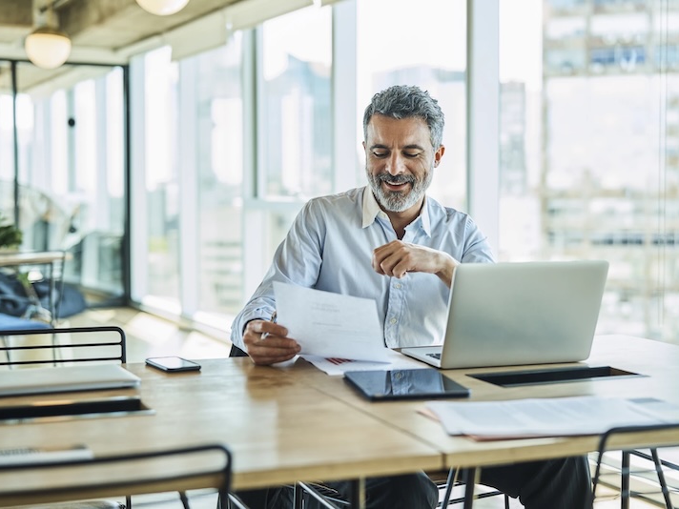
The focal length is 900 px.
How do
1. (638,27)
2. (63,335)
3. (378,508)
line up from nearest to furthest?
(378,508) < (638,27) < (63,335)

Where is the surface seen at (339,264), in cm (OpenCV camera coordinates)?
(0, 3, 265)

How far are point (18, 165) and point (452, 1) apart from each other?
598 cm

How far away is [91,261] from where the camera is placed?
382 inches

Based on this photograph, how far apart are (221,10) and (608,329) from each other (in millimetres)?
4367

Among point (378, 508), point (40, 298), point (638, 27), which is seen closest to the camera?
point (378, 508)

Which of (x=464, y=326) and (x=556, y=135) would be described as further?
(x=556, y=135)

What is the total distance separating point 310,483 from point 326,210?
2.73 ft

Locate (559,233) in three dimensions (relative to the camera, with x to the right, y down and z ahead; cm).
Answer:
(102, -10, 420)

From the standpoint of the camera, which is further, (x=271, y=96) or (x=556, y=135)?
(x=271, y=96)

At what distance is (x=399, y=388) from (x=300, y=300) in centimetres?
33

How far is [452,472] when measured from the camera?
6.53ft

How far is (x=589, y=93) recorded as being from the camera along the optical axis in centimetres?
405

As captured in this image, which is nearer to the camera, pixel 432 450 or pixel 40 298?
pixel 432 450

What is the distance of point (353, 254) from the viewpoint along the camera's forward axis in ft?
8.76

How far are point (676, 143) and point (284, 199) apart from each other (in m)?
3.68

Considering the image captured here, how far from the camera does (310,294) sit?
199 centimetres

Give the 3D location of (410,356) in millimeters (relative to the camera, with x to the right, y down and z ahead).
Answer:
(173, 247, 2195)

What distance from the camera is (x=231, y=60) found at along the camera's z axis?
7.61 meters

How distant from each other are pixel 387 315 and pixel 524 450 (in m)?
1.19

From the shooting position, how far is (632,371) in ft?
6.72

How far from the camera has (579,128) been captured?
414 cm

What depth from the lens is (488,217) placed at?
14.0ft
